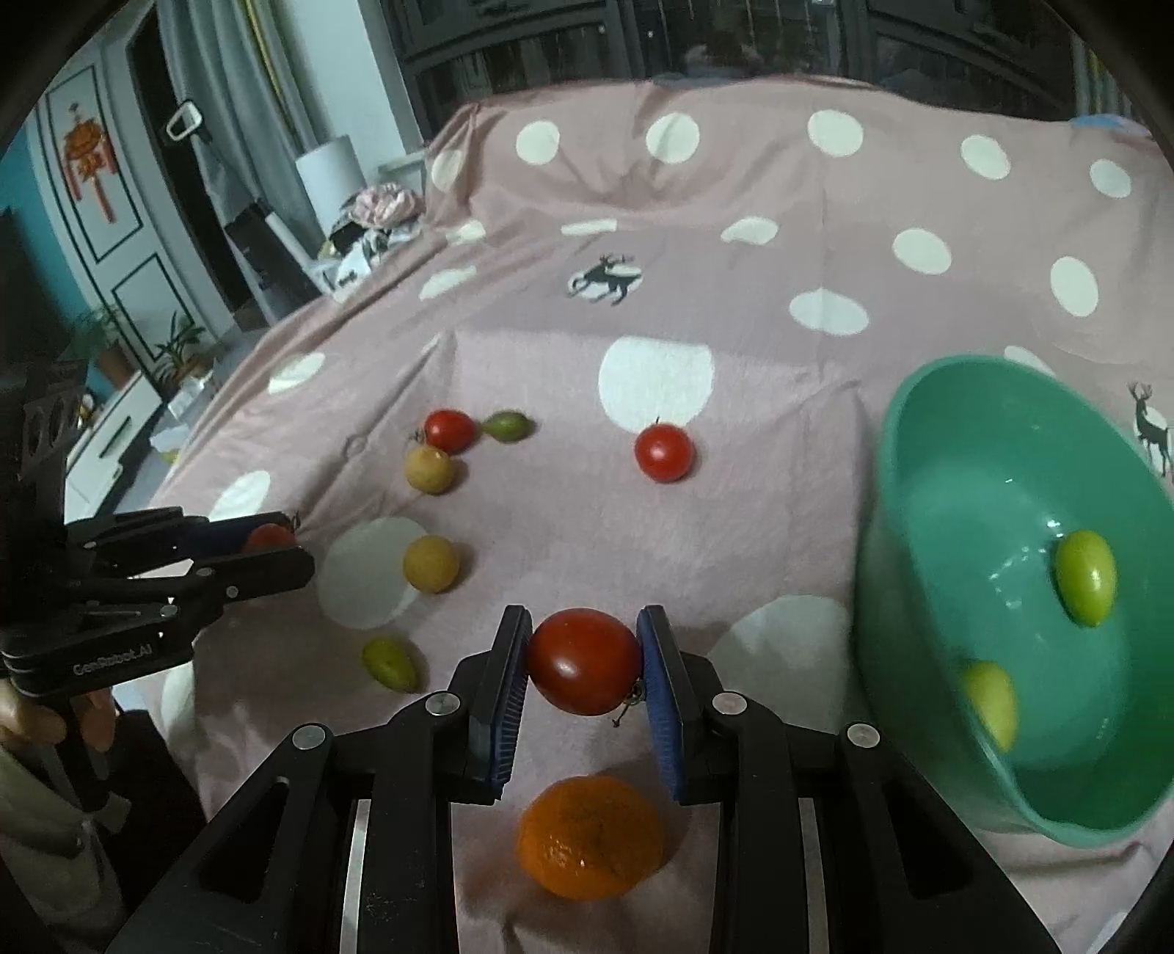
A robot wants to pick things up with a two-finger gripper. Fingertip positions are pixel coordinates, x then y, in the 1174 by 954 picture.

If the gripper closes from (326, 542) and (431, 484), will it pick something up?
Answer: No

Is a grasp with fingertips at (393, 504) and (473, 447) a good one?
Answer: Yes

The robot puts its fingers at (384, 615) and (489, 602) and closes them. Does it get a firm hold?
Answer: No

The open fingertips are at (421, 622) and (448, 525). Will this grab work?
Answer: Yes

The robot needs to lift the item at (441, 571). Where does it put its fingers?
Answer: [[398, 603], [474, 538]]

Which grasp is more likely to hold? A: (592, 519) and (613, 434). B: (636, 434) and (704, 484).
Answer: B

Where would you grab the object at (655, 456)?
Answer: [[614, 462], [712, 459]]

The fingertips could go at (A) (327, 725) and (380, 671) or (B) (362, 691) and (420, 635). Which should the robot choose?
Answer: B

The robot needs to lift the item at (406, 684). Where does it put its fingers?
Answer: [[364, 697], [427, 641]]

